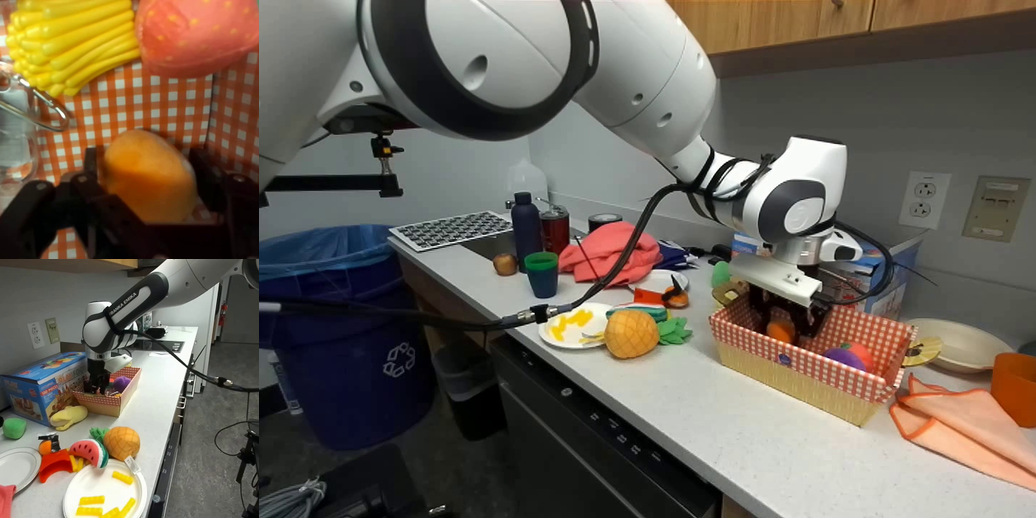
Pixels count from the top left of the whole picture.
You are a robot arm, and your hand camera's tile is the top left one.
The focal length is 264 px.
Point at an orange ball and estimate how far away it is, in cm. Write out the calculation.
Pixel: (148, 180)
Endpoints: (110, 144), (192, 211)
Span in the image = √((192 - 110)² + (211 - 144)²) = 106 px
Real span ≈ 5.7 cm
Distance = focal length × real span / span in the image = 264 × 5.7 / 106 = 14.2 cm
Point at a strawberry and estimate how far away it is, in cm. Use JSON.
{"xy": [199, 36], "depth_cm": 10.9}
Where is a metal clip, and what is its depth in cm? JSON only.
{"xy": [12, 111], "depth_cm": 15.3}
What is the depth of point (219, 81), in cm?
15.9
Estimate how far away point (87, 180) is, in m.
0.122
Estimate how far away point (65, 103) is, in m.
0.163
